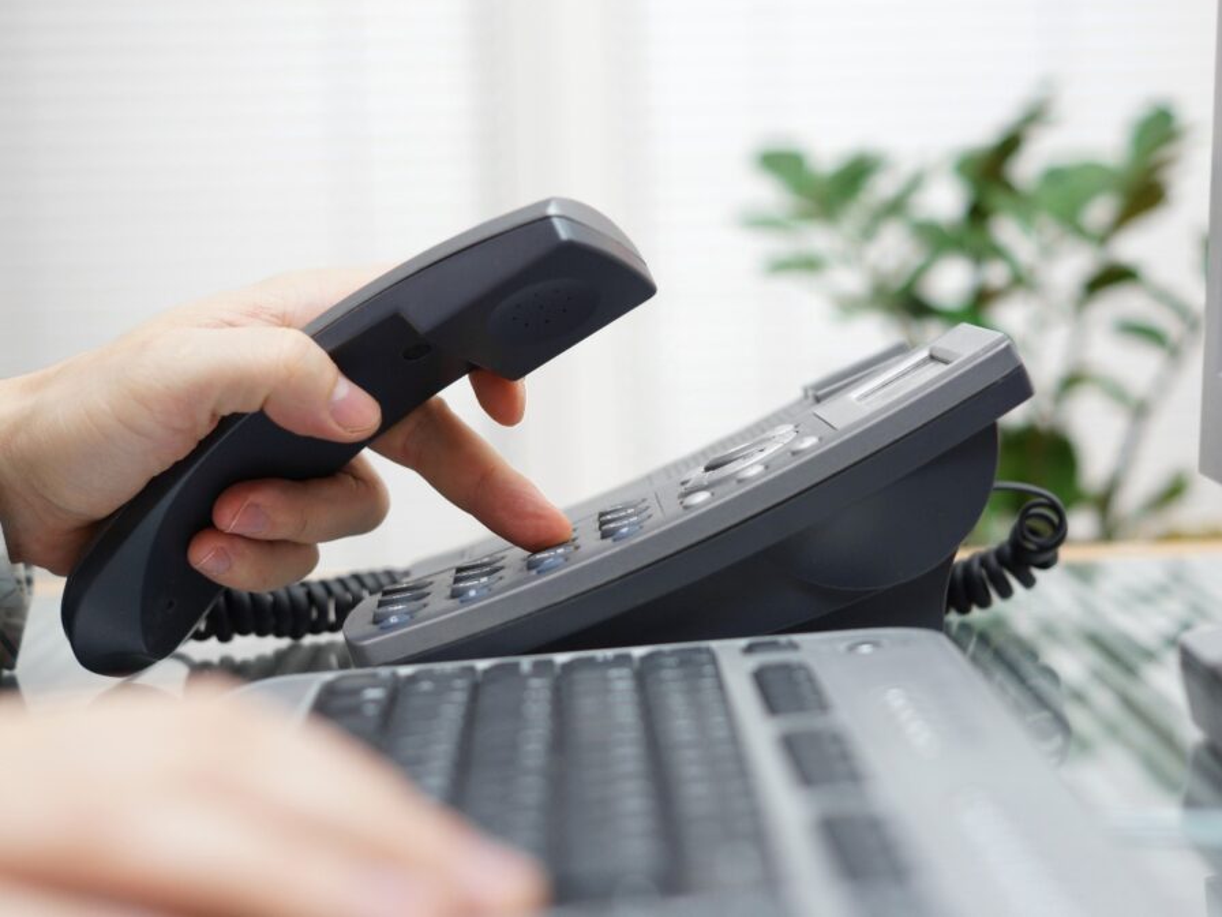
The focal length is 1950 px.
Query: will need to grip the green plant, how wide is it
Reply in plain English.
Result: I'd estimate 42.6 centimetres.
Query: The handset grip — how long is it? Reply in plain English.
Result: Maybe 20.5 centimetres.
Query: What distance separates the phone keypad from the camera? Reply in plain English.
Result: 60.1 centimetres from the camera.
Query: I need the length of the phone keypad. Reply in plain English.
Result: I'd guess 14.1 centimetres.
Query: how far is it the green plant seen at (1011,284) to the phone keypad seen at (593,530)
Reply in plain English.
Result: Roughly 97.3 centimetres in a straight line.
